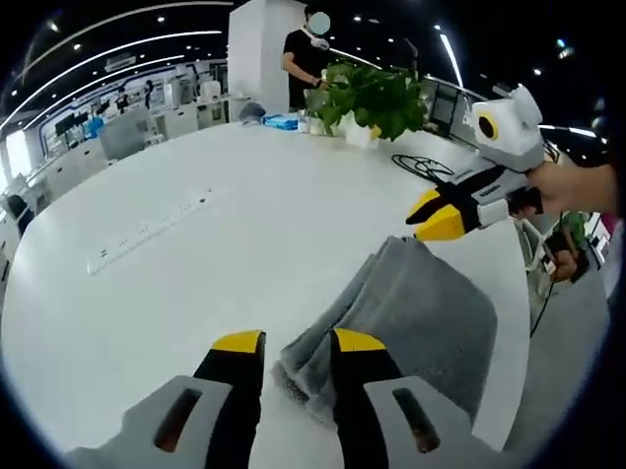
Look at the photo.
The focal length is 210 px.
From the viewpoint of this photo, the person at (306, 61) is 111.7 cm away.
Comparing the white table at (195, 283) with the surface at (359, 184), the nearer to the camera is the white table at (195, 283).
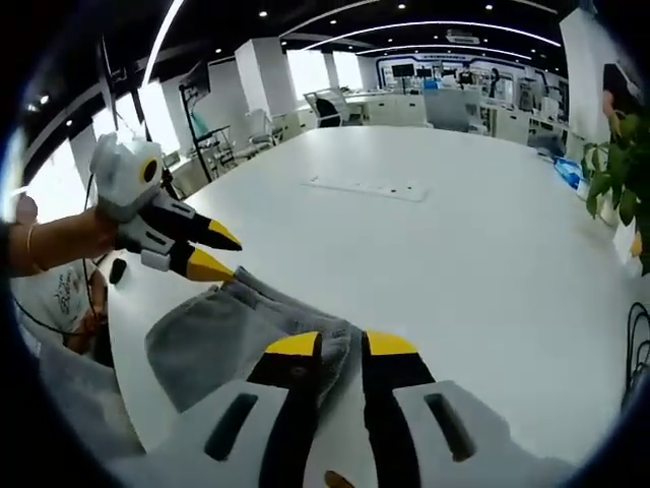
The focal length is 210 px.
From the viewpoint of this photo, the towel at (229, 330) is 17.5 cm away.
Comparing the surface at (497, 231) with the surface at (164, 252), the nearer to the camera is the surface at (164, 252).
